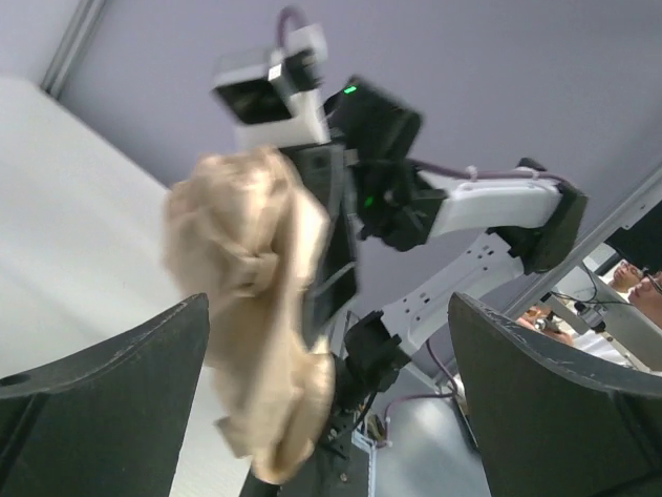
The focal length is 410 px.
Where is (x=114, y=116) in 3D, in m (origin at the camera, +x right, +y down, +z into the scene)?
(-0.449, -0.275, 0.851)

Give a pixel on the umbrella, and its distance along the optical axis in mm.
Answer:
(258, 313), 168 mm

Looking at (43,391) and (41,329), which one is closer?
(43,391)

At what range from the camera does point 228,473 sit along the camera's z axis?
1.351 feet

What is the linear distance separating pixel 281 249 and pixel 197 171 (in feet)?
0.149

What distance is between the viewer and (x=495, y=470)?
105 millimetres

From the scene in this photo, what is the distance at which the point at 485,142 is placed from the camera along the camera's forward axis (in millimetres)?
799

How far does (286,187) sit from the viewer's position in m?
0.178

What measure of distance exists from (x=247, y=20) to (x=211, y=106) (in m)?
0.176

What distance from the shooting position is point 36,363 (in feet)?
1.218

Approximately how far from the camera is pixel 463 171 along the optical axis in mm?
434

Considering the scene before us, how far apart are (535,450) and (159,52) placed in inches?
36.40

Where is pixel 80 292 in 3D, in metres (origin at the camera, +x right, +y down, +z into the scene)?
(-0.288, 0.051, 0.469)

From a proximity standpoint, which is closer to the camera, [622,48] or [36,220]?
[36,220]

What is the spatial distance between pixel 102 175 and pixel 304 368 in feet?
2.135

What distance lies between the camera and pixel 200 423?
43.8 centimetres

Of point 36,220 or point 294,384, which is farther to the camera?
point 36,220

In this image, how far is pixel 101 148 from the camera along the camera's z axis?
2.509 ft
